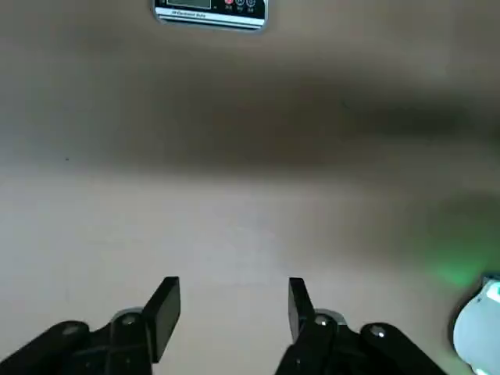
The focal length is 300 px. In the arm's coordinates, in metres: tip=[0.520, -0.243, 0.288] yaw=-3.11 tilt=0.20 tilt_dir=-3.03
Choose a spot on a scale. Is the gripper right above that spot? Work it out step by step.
Scale: at (244, 15)
Spot straight below the gripper: (209, 205)
Offset right in the picture ≈ 0.050 m
Offset up in the picture ≈ 0.256 m
Picture right, in the arm's axes = (cos(yaw), sin(yaw)) = (cos(-3.11), sin(-3.11)) = (-1.000, -0.032)
Picture up, in the arm's axes = (-sin(yaw), cos(yaw)) = (0.032, -1.000)
Move = offset right × picture right + offset up × picture up = 0.050 × (-1.000, -0.032) + 0.256 × (0.032, -1.000) = (-0.042, -0.258) m
New position = tip + move = (0.520, -0.243) + (-0.042, -0.258) = (0.478, -0.501) m
Length of the move = √((-0.042)² + (-0.258)²) = 0.261 m
Lined up (within 0.02 m)? 0.261 ≥ 0.02, so no
